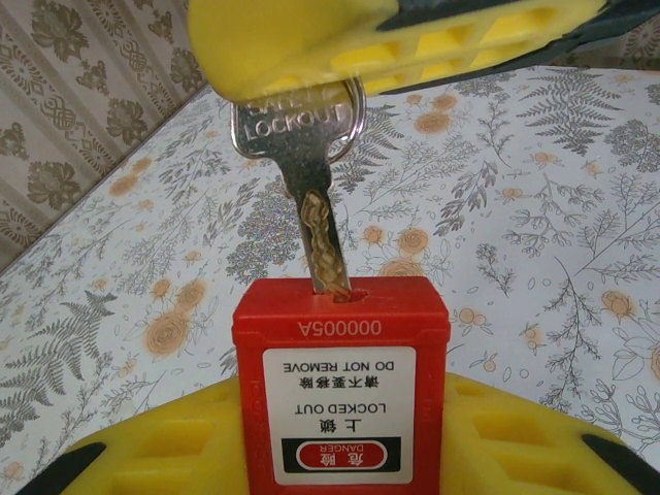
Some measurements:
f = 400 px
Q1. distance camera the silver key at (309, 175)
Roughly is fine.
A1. ~3 in

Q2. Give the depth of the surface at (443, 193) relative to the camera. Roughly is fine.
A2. ~16 in

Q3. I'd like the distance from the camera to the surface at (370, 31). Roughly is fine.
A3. ~2 in

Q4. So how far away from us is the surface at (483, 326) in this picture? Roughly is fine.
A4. ~12 in

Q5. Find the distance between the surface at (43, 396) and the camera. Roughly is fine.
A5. ~14 in

